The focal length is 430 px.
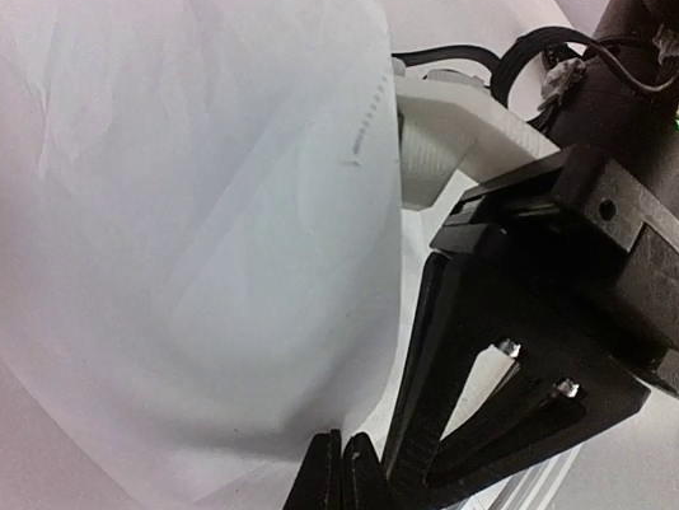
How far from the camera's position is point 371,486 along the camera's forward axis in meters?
0.071

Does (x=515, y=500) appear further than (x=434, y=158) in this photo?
Yes

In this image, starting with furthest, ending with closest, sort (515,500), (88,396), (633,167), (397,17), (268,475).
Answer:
(397,17)
(515,500)
(268,475)
(88,396)
(633,167)

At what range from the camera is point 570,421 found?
0.098 metres

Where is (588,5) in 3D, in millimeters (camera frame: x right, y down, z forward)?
(358, -351, 476)

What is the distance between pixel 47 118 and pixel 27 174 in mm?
26

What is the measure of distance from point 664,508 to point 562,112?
1.721 ft

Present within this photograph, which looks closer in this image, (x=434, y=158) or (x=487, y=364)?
(x=434, y=158)

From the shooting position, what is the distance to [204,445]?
17.0 centimetres

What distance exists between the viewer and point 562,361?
0.091 metres

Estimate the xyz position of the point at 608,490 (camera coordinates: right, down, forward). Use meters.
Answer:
(0.234, 0.211, 0.292)

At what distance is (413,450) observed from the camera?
107 mm

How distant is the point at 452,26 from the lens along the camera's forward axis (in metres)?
0.332

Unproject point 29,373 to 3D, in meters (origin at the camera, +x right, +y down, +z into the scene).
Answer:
(-0.128, 0.051, 0.144)

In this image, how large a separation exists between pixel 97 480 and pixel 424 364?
0.148 metres

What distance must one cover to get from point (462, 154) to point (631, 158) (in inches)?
1.75

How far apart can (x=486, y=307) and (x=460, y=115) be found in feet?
0.144

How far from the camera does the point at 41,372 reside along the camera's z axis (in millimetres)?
146

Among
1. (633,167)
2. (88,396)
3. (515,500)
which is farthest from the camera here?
(515,500)

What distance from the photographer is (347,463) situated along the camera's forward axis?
0.268 feet

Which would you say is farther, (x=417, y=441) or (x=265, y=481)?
(x=265, y=481)

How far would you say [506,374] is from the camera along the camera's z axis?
26.7 centimetres

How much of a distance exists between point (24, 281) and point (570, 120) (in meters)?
0.205
